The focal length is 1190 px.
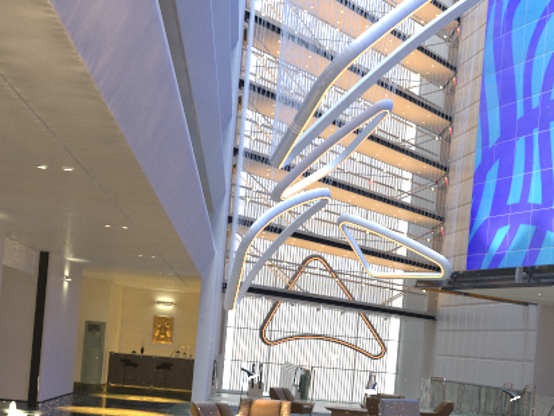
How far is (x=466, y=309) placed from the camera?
5627 centimetres

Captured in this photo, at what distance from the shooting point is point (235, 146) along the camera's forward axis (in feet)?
149

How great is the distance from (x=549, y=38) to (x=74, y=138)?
3051cm

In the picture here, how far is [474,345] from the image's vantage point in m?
54.4

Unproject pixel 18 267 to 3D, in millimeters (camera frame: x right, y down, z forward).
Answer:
(-5444, 1266, 25104)

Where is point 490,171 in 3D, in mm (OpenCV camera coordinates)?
(7448, -1261, 41823)

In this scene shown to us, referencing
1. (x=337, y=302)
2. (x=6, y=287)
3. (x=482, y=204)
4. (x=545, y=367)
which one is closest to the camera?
(x=6, y=287)

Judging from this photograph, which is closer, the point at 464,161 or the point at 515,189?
the point at 515,189

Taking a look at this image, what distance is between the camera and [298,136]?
90.6 feet

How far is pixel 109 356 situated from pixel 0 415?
17.2m

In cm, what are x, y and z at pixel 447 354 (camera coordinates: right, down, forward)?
(845, 727, 5845)

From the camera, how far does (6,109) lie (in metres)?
9.87

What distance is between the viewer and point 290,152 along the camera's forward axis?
30.0 metres

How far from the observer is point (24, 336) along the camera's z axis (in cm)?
2695

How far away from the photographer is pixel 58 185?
1475cm

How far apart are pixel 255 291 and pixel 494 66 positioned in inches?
493

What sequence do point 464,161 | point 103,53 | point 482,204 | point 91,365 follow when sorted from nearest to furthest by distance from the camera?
point 103,53, point 91,365, point 482,204, point 464,161

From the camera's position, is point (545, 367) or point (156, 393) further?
point (545, 367)

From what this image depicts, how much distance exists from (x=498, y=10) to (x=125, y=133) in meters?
34.0

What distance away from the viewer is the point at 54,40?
7.44 metres

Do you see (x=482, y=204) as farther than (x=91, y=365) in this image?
Yes

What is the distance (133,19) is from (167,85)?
273 cm

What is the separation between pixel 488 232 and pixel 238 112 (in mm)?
13047
